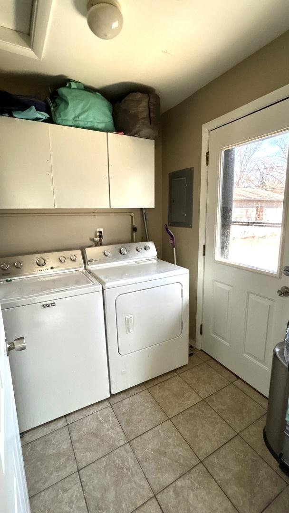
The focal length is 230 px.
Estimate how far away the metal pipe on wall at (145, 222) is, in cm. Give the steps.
Edges: (143, 208), (147, 241)
Actual size ≈ 34.7 cm
Size in pixels = √((147 - 143)² + (241 - 208)²) = 33 px
Distance from the camera = focal length × actual size / size in pixels = 230 × 34.7 / 33 = 241.8 cm
